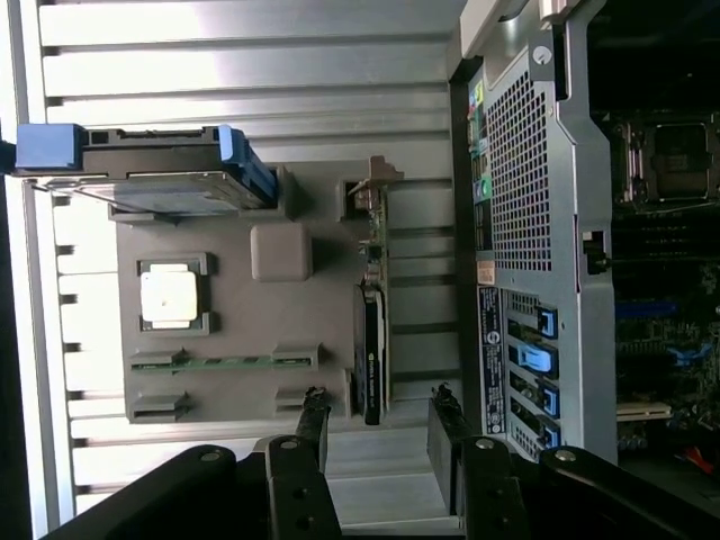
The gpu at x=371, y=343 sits 11.2 inches from the camera.
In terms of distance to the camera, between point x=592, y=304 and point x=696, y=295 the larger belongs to point x=696, y=295.
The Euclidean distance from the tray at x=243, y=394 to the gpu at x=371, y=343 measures 5.4 inches.
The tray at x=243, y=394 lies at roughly 14.2 inches from the camera.
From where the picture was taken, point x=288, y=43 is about 13.9 inches away.
